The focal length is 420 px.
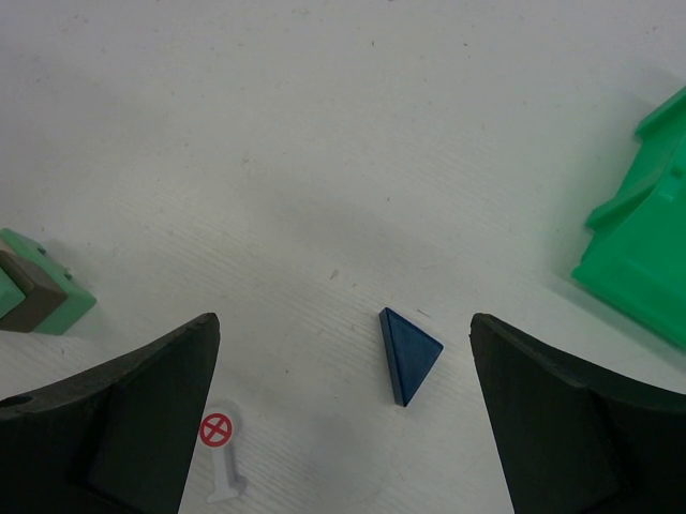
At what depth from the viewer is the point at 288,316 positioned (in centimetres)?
26.4

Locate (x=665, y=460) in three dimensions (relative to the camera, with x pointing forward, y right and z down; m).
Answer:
(0.059, 0.045, 0.028)

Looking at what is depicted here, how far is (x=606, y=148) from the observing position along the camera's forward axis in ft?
1.014

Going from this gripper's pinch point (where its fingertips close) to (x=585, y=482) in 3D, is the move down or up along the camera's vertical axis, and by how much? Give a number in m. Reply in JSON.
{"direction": "down", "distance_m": 0.023}

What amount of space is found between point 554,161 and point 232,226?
23.3 cm

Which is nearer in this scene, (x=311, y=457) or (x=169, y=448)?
(x=169, y=448)

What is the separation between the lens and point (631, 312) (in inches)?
10.05

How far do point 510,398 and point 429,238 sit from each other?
0.178 meters

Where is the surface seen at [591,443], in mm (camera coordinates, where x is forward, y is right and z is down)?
(77, 44, 33)

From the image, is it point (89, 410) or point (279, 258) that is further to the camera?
point (279, 258)

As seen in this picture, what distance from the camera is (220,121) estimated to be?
299 millimetres

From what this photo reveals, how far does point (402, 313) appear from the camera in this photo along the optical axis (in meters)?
0.268

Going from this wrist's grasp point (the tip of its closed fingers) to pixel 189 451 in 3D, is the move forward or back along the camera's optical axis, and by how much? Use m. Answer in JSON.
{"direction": "back", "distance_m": 0.029}

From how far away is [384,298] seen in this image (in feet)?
0.887

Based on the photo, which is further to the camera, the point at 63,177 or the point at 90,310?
the point at 63,177

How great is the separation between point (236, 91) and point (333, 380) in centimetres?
21.6

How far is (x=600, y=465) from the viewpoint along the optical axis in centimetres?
7.4

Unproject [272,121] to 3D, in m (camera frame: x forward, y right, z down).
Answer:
(0.302, -0.057, -0.102)

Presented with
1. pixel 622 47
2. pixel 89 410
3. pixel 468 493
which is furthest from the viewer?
pixel 622 47

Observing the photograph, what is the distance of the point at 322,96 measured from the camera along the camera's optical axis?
0.309m

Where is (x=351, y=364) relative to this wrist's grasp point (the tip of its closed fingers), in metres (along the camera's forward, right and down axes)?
(0.109, 0.001, 0.044)

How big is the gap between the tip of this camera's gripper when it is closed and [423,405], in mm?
132

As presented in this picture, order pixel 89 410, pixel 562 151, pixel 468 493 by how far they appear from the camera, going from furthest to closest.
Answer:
1. pixel 562 151
2. pixel 468 493
3. pixel 89 410

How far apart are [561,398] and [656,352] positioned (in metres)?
0.239

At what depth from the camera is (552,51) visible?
33.1 cm

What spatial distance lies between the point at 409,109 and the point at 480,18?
0.107m

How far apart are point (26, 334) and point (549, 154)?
36.7 centimetres
